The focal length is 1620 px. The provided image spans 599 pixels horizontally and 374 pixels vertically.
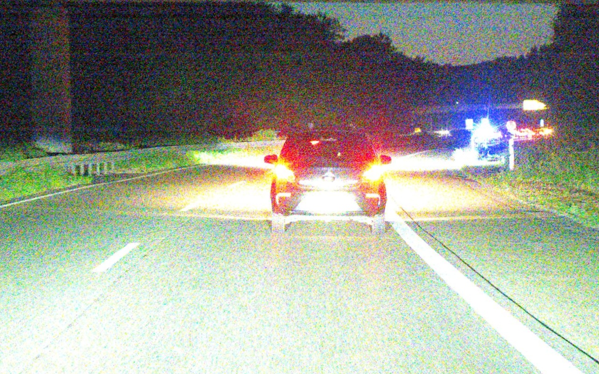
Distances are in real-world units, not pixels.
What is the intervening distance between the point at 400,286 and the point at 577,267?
307 centimetres

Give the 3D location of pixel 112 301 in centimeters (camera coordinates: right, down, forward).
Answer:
(-162, 98, 1395)

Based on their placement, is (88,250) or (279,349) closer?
(279,349)

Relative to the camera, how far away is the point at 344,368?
33.8 ft

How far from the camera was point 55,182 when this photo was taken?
3730 centimetres

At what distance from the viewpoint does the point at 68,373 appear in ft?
32.4

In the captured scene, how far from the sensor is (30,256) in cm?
1839

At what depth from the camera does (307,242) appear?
20691 millimetres

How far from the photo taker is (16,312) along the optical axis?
13.0 m

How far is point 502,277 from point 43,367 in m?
7.43

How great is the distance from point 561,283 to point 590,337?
4018 millimetres

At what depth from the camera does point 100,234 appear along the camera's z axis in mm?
22083

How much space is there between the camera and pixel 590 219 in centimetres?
2697

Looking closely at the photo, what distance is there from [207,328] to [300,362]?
182 cm

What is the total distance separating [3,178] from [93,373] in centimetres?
2508

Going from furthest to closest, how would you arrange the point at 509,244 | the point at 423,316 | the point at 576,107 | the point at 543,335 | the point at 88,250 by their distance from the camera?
the point at 576,107 > the point at 509,244 > the point at 88,250 > the point at 423,316 > the point at 543,335

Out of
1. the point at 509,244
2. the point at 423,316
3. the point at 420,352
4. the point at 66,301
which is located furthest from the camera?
the point at 509,244

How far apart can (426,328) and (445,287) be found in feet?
10.2

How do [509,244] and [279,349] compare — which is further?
[509,244]

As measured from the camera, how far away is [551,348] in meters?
11.3

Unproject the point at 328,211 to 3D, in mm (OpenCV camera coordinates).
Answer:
(386, 315, 21458)

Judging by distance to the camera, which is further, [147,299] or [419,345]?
[147,299]

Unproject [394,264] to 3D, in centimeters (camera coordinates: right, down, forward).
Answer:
(104, 85, 1784)
